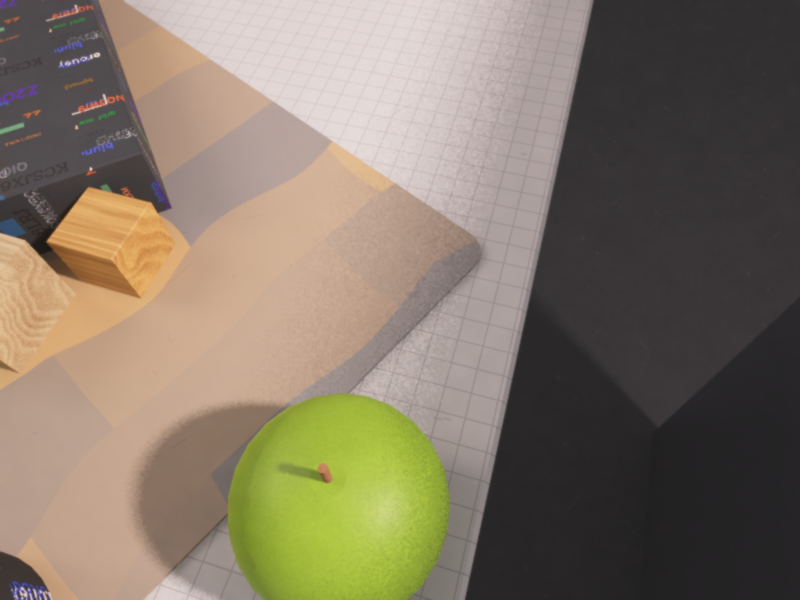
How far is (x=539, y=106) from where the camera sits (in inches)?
12.24

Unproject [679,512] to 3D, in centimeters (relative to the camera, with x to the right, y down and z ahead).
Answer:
(33.7, 25.7, 71.8)

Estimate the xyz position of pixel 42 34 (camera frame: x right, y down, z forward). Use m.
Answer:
(-0.173, -0.129, 0.288)

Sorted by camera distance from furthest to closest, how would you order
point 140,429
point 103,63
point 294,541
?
1. point 103,63
2. point 140,429
3. point 294,541

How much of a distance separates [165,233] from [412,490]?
0.164 metres

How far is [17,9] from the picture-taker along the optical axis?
0.980ft

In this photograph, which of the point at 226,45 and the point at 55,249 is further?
the point at 226,45

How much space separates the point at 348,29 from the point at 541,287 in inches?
29.61

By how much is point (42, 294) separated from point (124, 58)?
16.6 centimetres

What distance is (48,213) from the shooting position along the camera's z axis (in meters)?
0.250

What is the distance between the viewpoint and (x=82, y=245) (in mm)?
231

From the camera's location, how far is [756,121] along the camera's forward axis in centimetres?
122.7

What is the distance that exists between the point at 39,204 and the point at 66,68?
2.92 inches

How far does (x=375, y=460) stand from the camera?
158mm

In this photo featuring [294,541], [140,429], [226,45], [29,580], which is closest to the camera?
[294,541]

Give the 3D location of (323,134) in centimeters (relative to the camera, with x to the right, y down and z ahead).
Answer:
(-3.9, -8.5, 30.4)

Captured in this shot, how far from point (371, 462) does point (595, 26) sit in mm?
1491

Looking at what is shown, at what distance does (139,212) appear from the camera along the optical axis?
9.41 inches

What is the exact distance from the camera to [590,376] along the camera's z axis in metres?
0.947

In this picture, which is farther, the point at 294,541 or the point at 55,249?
the point at 55,249

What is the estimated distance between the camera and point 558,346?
38.38 inches

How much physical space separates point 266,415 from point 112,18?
27.5 cm
